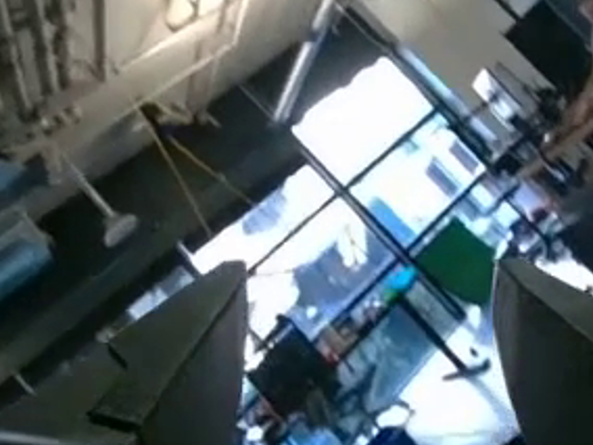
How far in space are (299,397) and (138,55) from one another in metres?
2.15

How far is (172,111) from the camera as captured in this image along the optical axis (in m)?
4.57

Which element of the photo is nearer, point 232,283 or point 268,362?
point 232,283

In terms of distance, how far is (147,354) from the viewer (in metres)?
0.07

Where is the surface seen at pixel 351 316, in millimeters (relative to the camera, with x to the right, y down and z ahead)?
(340, 563, 4145)

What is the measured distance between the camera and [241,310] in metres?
0.09

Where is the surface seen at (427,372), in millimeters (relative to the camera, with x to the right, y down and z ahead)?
(781, 889, 4067)

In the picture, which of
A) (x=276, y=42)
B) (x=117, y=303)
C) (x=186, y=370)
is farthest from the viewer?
(x=276, y=42)

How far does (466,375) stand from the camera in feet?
13.00

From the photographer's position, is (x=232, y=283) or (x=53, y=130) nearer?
(x=232, y=283)

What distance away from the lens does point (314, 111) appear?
4605 millimetres

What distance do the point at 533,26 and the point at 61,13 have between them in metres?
2.58

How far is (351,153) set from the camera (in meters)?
4.51

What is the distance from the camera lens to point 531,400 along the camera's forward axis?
0.09 m

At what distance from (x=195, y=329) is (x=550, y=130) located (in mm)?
3829

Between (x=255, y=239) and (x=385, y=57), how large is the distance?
1549 millimetres

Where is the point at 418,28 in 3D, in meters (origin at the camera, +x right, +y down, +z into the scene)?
(0.827, -1.310, 4.486)

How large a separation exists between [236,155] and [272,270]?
825 millimetres

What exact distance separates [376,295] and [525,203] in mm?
1044

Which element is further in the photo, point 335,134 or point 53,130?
point 335,134

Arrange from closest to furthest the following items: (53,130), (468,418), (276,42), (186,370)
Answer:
(186,370)
(468,418)
(53,130)
(276,42)

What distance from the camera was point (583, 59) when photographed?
3.63m

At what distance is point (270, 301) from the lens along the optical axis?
4263 mm
